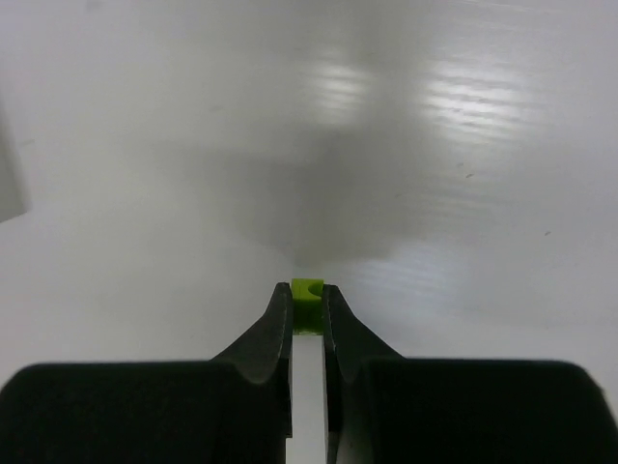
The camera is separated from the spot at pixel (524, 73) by 13.1 cm.
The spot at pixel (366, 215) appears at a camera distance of 16.0 cm.
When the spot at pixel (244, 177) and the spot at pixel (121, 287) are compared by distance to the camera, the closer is the spot at pixel (244, 177).
